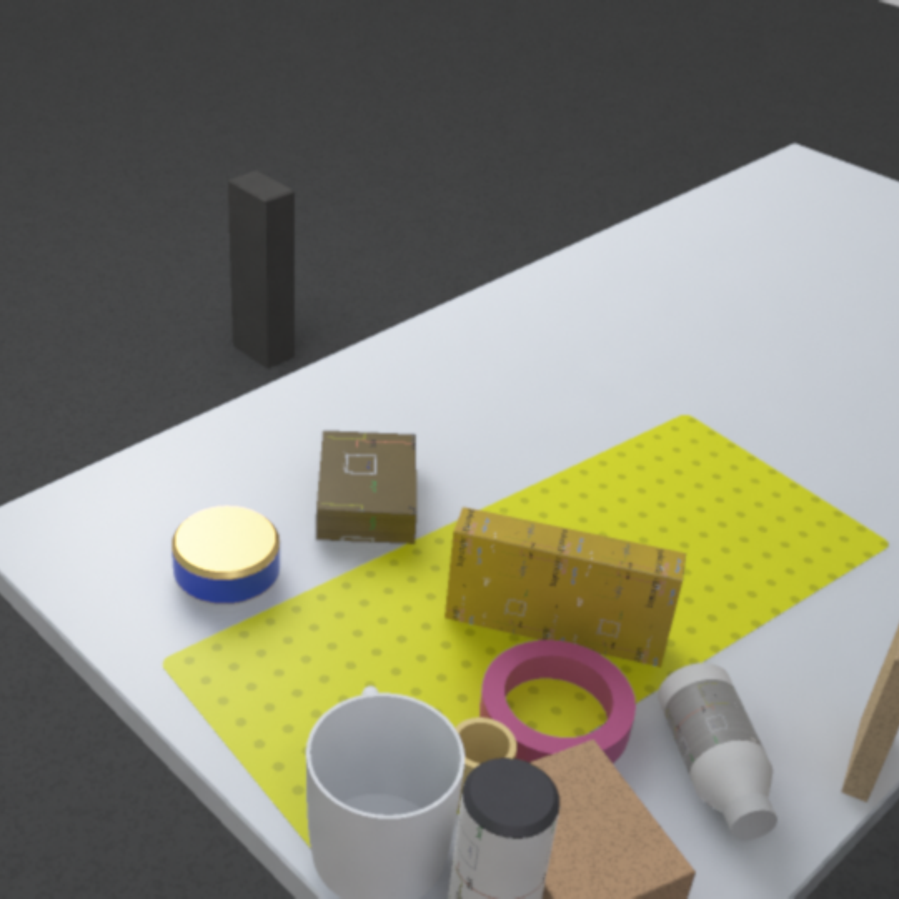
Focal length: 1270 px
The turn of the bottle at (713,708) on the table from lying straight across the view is 80 deg.
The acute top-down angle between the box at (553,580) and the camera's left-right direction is 13 deg.
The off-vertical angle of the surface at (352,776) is 4 deg.
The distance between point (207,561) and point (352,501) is 13.5 centimetres.
